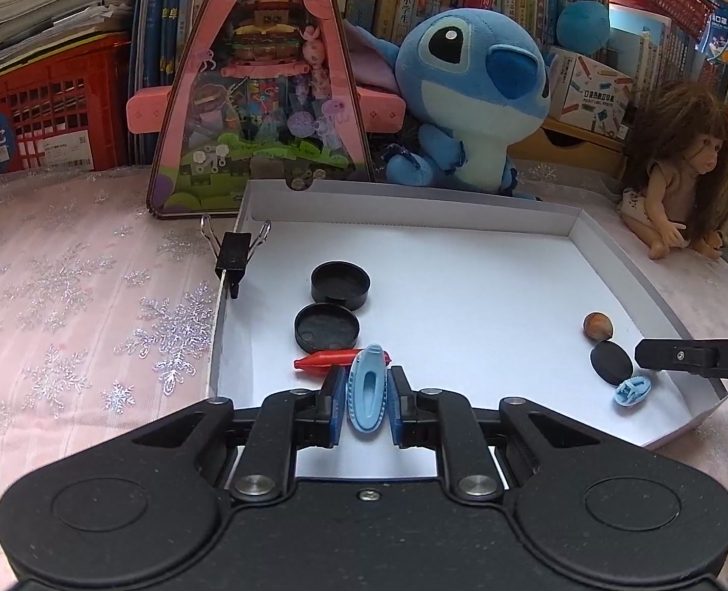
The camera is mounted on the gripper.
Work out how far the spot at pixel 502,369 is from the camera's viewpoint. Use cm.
Around 20.2 cm.
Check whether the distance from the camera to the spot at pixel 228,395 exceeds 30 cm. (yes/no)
No.
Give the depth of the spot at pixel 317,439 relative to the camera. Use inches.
Around 4.0 in.
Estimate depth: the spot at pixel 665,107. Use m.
Around 0.308 m.
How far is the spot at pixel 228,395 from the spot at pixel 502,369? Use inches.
Around 5.7 in.
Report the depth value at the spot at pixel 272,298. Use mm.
Around 212 mm.
